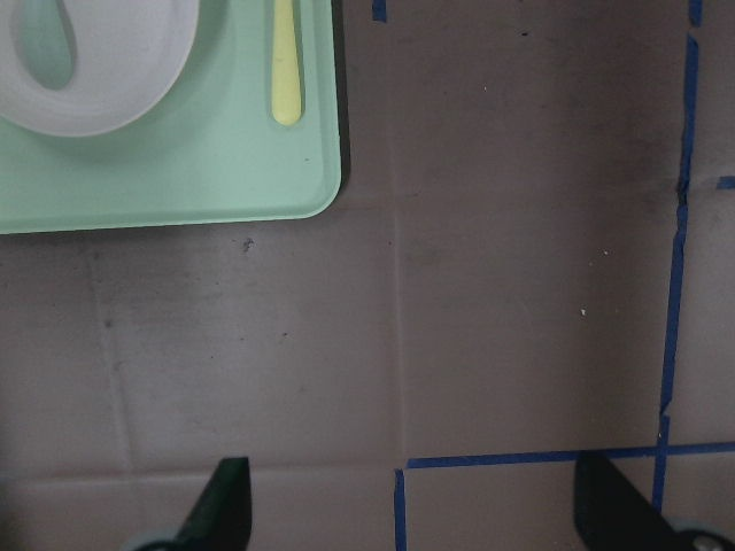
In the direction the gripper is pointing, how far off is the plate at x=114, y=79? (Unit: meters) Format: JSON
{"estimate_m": 0.258}
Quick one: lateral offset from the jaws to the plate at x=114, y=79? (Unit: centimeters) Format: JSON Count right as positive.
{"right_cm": -20.6}
